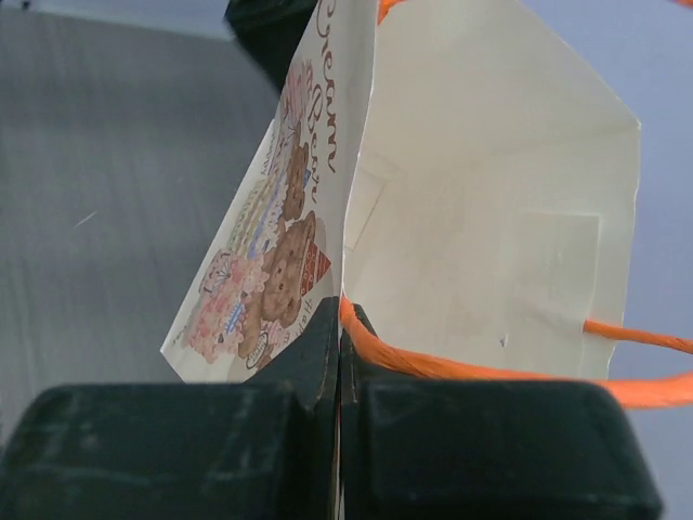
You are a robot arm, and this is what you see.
Question: For this image, determine the depth of the spot at pixel x=22, y=317.
Answer: Around 16.8 inches.

Question: I'd like the distance from the camera to the spot at pixel x=68, y=86.
Answer: The depth is 21.3 inches.

Question: Of the spot at pixel x=669, y=249 and the spot at pixel x=353, y=311, which is a longer way from the camera?
Answer: It's the spot at pixel x=669, y=249.

Question: Using depth, how far is the spot at pixel x=185, y=112 from the spot at pixel x=669, y=249?
Answer: 27.4 inches or so.

Question: If you stretched a string from the spot at pixel x=646, y=64 straight to the spot at pixel x=322, y=220, how long would it be?
Answer: Around 23.7 inches, point to point.

Question: Check: the spot at pixel x=646, y=64 nearer than 9 inches to camera? (yes/no)
Answer: no

Question: Depth of the spot at pixel x=185, y=112 from the viewer?
Answer: I'd estimate 24.0 inches.

